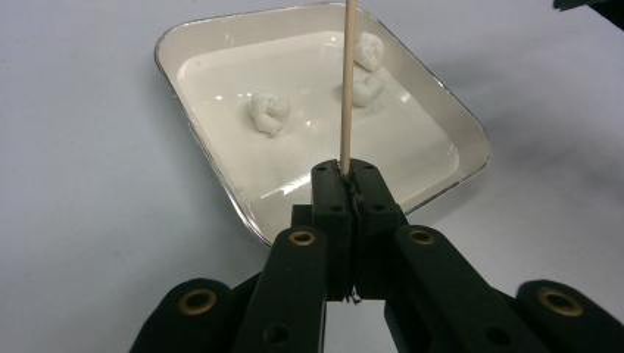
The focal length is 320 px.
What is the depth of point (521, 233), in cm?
17.8
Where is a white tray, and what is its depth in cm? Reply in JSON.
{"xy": [233, 56], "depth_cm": 19.5}
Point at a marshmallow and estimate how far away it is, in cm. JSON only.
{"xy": [267, 106], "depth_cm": 16.4}
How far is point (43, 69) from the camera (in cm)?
16.3
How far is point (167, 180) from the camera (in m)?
0.15
